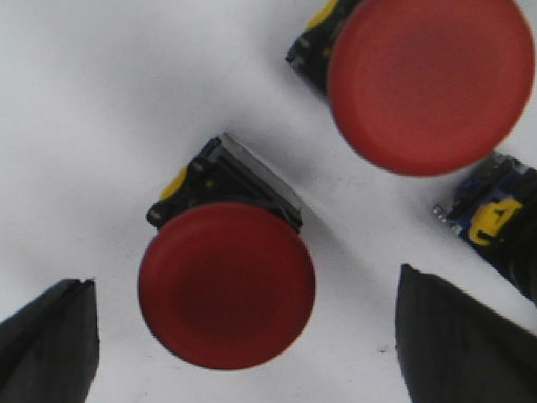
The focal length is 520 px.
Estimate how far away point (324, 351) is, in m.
0.202
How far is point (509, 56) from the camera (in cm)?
9.6
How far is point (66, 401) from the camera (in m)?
0.098
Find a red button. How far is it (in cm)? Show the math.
Pixel: (430, 75)
Opposite edges: (330, 101), (532, 43)
Size in pixels = sqrt((532 - 330)^2 + (101 - 43)^2) = 210 px
Physical size: about 3.8 cm
Depth = focal length * physical size / size in pixels = 520 * 3.8 / 210 = 9.4 cm
